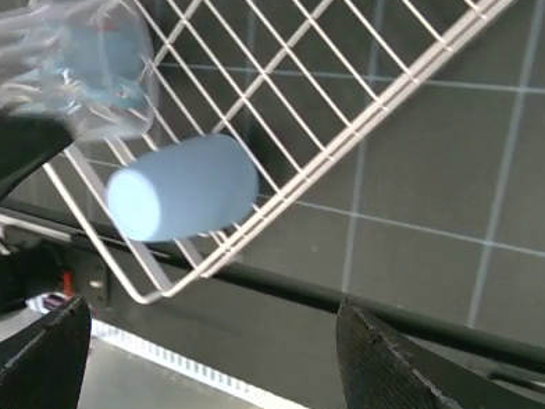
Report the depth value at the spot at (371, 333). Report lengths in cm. 11.7 cm
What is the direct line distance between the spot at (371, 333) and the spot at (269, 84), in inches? 14.9 in
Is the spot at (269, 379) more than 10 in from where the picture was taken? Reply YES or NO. YES
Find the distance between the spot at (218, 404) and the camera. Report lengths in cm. 57.6 cm
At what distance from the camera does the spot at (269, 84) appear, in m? 0.470 m
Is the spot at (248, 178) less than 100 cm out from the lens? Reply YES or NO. YES
